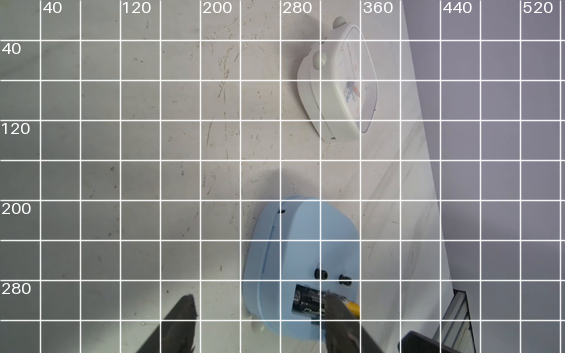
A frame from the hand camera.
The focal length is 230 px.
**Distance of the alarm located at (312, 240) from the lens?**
About 16.1 cm.

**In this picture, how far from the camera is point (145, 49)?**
About 13.4 cm.

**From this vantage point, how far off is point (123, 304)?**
About 11.2 cm.

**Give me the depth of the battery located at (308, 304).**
About 15.0 cm.

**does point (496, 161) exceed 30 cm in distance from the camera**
Yes.

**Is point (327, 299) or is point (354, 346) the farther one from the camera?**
Point (327, 299).

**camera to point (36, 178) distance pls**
About 9.4 cm.

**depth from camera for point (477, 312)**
About 54.3 cm.

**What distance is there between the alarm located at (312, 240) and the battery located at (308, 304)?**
About 3.8 cm.

